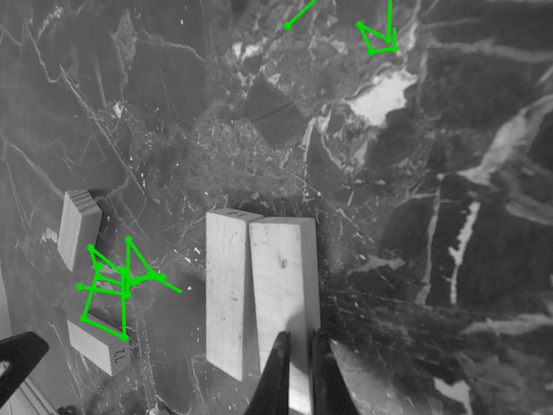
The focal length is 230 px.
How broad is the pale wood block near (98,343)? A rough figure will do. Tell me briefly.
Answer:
Looks like 33 millimeters.
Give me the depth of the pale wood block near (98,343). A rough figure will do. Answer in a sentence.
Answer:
The camera is 188 millimeters from the pale wood block near (98,343).
